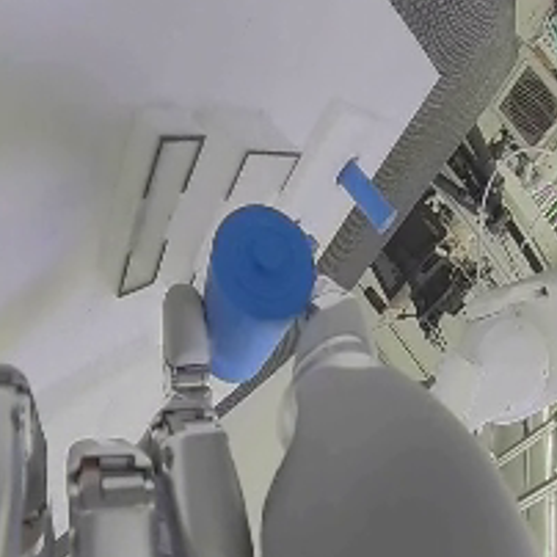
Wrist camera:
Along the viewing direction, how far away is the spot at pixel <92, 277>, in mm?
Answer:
I'd say 129 millimeters.
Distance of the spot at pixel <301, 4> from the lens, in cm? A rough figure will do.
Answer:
Maybe 13 centimeters.
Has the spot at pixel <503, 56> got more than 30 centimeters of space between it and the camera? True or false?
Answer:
True.
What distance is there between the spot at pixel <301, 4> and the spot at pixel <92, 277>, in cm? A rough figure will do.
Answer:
Best guess: 11 centimeters.
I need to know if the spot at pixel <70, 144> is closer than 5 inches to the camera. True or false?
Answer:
True.
